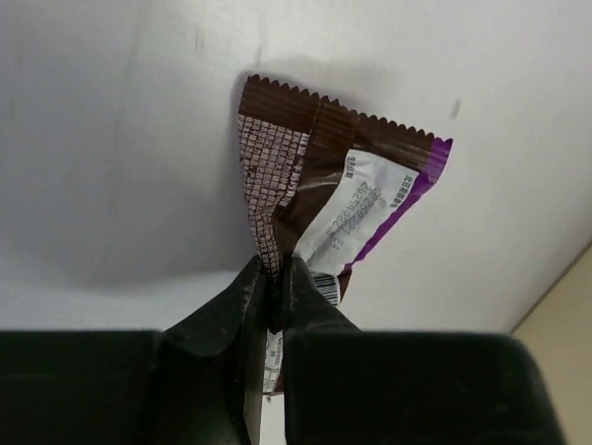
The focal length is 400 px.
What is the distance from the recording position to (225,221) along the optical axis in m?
0.14

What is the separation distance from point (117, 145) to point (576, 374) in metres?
0.27

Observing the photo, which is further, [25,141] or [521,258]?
[521,258]

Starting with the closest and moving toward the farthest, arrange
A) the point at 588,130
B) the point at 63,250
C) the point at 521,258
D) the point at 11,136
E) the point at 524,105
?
the point at 11,136, the point at 63,250, the point at 524,105, the point at 588,130, the point at 521,258

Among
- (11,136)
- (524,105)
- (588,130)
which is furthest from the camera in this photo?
(588,130)

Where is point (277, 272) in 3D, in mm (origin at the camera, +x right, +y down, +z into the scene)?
(-6, 17, 133)

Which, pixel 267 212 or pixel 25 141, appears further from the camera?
pixel 267 212

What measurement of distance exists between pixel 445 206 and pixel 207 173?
106 mm

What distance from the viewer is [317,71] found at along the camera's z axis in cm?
12.2

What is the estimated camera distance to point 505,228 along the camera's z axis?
0.20m

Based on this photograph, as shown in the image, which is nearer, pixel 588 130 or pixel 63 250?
pixel 63 250

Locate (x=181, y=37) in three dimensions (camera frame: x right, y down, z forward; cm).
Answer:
(-3.0, -4.9, 10.4)

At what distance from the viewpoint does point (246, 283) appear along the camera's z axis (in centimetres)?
11.0

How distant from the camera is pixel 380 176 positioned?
124 mm

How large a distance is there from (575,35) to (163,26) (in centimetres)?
15.4

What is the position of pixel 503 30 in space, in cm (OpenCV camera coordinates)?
(7.4, -6.8, 14.1)

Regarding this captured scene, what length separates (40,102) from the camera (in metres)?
0.10

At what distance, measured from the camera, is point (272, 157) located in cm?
12.1

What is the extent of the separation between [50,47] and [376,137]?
8.8 centimetres

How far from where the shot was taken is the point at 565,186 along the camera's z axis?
7.96 inches

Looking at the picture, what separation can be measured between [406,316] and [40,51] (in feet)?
0.61

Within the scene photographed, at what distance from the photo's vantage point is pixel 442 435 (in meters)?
0.03
